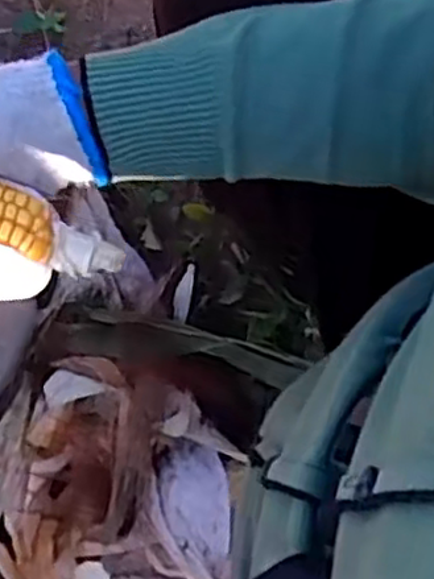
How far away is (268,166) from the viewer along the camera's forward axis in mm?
389

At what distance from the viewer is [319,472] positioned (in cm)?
33.2

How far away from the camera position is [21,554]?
2.312ft

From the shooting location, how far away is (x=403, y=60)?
35.4cm

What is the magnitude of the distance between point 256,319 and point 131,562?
241mm

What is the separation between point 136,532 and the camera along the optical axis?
771mm

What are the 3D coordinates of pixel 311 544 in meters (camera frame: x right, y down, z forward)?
(0.032, 0.088, 0.320)

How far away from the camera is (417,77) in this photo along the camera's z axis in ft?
1.16

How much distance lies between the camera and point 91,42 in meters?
0.87

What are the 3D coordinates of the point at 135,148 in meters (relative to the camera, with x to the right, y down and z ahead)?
(-0.039, -0.068, 0.381)

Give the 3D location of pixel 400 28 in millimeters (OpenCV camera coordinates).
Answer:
(81, -116, 358)

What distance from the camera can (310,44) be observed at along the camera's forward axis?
359mm

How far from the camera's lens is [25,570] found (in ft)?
2.31
